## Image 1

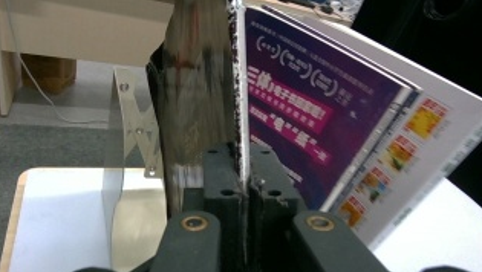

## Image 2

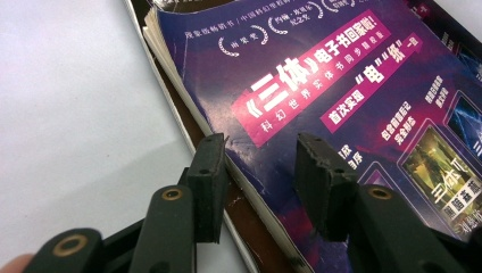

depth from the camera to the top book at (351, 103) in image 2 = 12.6cm.
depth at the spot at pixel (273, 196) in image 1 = 8.4cm.
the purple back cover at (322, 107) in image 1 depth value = 27.2cm.
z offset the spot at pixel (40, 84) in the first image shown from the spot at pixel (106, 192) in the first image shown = 131.4cm.
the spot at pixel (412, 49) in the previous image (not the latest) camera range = 147.9cm.
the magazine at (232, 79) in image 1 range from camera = 9.3cm.
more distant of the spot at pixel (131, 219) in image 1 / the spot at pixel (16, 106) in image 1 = The spot at pixel (16, 106) in image 1.
